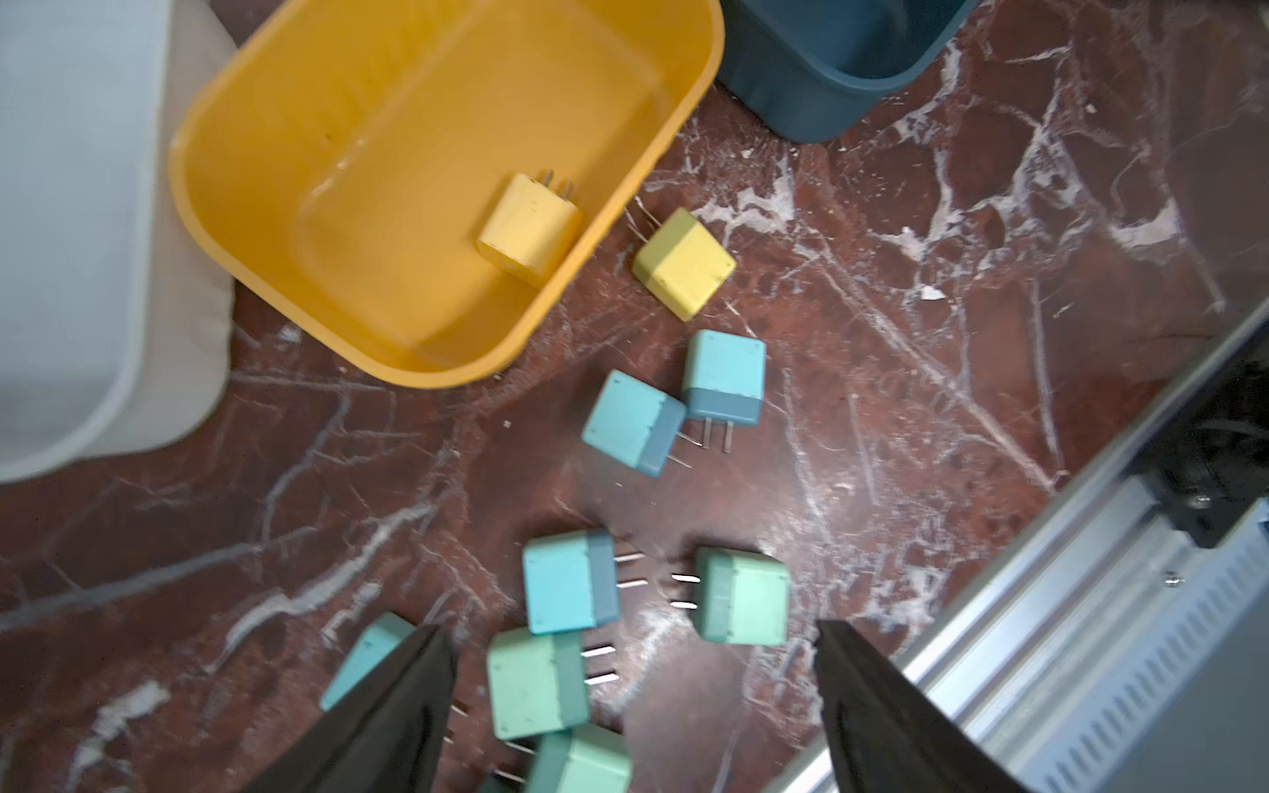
Width of the yellow box at x=685, y=265 please.
a) 0.045 metres b) 0.028 metres c) 0.018 metres
a) 0.045 metres
Need depth of the yellow box at x=685, y=265 from the camera.
a) 0.063 metres b) 0.247 metres c) 0.125 metres
b) 0.247 metres
How far off is the yellow plug at x=531, y=229 from whoever took this picture?
a) 0.233 metres b) 0.366 metres
a) 0.233 metres
